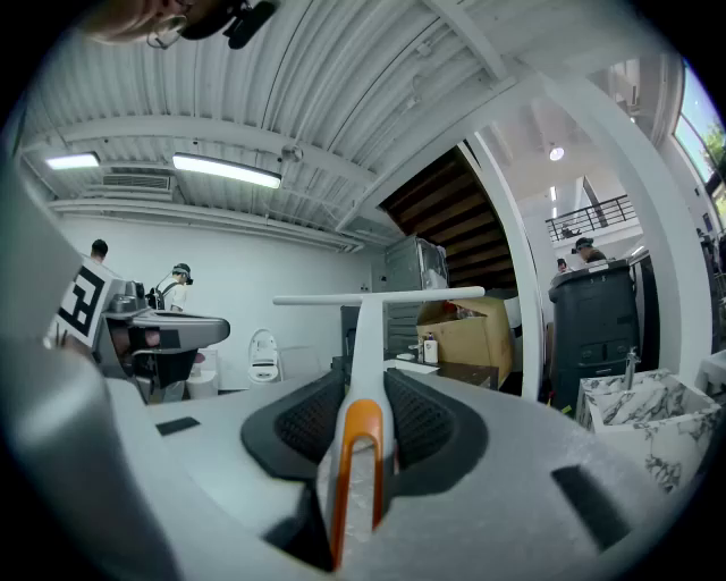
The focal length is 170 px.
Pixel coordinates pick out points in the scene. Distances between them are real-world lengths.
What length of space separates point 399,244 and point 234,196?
241.6 centimetres

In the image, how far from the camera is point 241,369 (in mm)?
2024

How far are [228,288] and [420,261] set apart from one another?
2.651 meters

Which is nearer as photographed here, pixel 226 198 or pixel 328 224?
pixel 226 198

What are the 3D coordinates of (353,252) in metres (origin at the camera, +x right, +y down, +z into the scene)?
(-0.241, -0.711, 3.563)

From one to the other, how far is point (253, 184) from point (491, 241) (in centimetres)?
324.1

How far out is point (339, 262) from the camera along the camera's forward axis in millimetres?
3347

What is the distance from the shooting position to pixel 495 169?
0.943 m

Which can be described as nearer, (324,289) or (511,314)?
(511,314)

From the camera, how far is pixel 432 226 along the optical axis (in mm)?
2218

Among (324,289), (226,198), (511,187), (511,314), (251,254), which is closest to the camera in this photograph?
(511,187)

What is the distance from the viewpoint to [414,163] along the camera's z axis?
1.506 m

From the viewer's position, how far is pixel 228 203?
205.7cm

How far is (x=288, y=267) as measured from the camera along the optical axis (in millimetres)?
2767

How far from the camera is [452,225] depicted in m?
2.159

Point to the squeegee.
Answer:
(365,340)

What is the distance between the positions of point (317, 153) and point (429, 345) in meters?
2.019

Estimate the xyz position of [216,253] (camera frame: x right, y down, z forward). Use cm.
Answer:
(-229.4, -50.2, 213.2)
